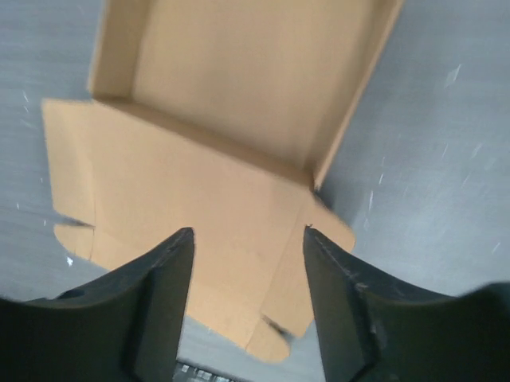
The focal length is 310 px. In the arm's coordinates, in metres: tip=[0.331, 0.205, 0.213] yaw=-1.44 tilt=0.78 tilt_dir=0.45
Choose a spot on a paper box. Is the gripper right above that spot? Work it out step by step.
Paper box: at (231, 103)
Spot straight below the gripper: (297, 191)
Gap right in the picture ≈ -0.085 m
Gap up in the picture ≈ 0.091 m
Picture right, in the arm's axes = (cos(yaw), sin(yaw)) = (cos(-1.44), sin(-1.44)) = (0.130, -0.991)
Picture up, in the arm's axes = (-sin(yaw), cos(yaw)) = (0.991, 0.130)
Move = gap right × picture right + gap up × picture up = -0.085 × (0.130, -0.991) + 0.091 × (0.991, 0.130) = (0.079, 0.096) m
Goal = tip + move = (0.331, 0.205) + (0.079, 0.096) = (0.410, 0.301) m
Distance to move = √(0.079² + 0.096²) = 0.124 m
Lined up (within 0.02 m)? 0.124 ≥ 0.02, so no
